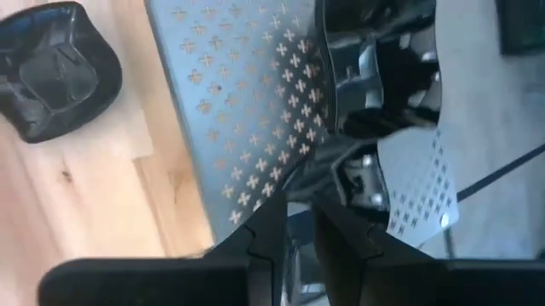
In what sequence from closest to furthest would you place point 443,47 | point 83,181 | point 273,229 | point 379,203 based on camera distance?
point 273,229 < point 379,203 < point 83,181 < point 443,47

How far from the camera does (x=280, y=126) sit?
16.6 centimetres

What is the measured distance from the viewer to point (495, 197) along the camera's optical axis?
1.95 metres

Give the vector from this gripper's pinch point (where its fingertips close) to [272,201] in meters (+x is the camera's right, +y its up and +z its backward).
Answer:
(-0.011, 0.003, 0.017)

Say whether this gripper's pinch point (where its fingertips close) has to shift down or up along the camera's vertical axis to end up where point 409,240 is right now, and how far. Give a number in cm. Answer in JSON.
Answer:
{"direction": "down", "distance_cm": 4.8}

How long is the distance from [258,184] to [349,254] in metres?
0.10

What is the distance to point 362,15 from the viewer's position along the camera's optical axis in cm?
16.4

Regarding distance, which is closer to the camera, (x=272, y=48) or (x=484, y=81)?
(x=272, y=48)

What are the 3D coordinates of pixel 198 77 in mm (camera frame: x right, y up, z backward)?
(-40, 41, -144)

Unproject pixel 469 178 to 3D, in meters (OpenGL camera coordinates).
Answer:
(1.281, -0.149, -1.798)

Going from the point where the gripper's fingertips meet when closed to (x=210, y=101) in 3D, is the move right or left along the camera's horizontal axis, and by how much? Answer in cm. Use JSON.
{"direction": "left", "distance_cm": 4.5}

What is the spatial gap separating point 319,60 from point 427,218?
6.16 inches

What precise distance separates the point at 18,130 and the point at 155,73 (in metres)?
0.11

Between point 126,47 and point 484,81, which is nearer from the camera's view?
point 126,47

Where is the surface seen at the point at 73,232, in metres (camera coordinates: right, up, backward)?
(-0.172, -0.066, -0.233)

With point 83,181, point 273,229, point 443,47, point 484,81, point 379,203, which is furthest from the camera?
point 484,81

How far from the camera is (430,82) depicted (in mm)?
188

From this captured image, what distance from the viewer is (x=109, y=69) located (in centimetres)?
22.8

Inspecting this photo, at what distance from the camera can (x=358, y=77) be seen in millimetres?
178

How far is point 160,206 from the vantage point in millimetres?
264

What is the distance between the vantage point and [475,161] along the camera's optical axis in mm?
1822

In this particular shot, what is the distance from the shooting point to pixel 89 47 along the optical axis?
0.725 feet

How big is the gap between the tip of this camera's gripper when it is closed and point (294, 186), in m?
0.06

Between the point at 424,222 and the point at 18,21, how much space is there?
346 millimetres

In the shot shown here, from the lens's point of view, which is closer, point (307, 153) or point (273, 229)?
point (273, 229)

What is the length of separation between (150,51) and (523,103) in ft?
8.90

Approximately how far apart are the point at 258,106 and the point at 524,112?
8.944ft
